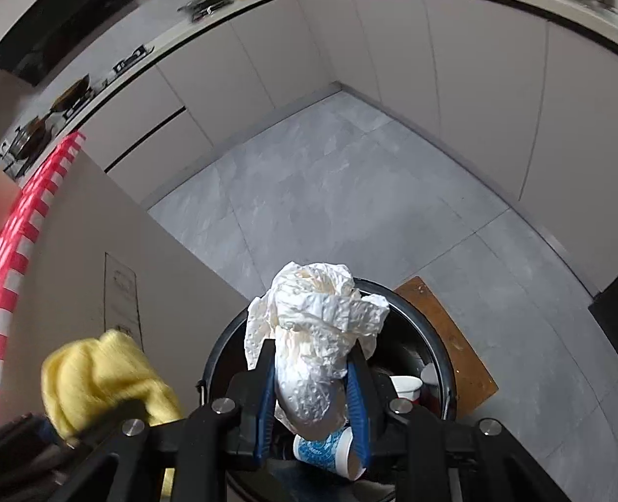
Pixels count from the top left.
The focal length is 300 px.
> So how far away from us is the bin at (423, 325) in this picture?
245 mm.
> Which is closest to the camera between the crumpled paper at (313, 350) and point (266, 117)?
The crumpled paper at (313, 350).
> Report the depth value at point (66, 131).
1160 mm.
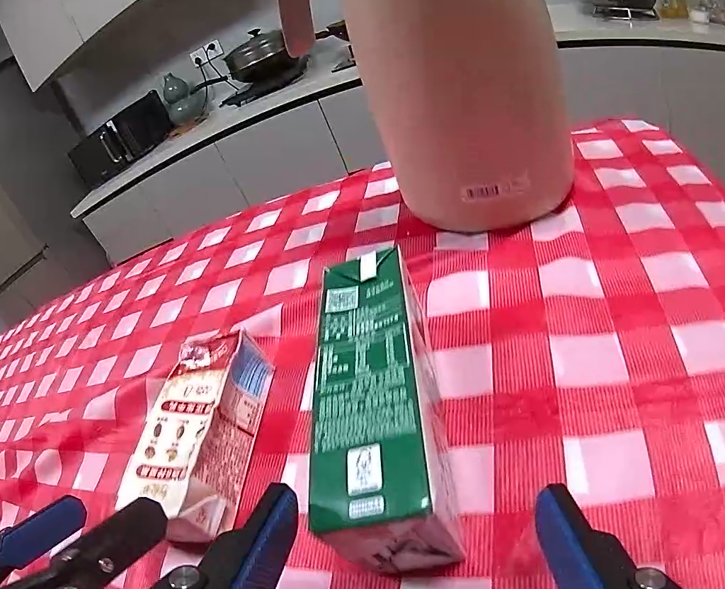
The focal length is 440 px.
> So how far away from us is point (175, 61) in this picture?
1820 mm.
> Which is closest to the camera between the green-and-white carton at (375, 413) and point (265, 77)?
The green-and-white carton at (375, 413).
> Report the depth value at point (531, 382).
177 mm.
